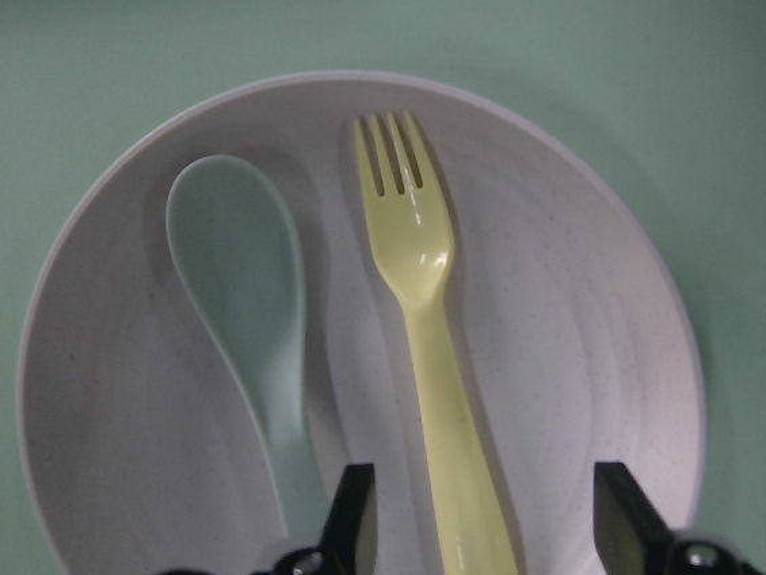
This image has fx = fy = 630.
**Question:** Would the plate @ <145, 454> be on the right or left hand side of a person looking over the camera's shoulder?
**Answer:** Left

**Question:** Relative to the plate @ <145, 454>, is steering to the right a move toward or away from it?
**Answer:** Away from

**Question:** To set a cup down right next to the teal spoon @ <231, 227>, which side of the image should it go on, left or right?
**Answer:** Left

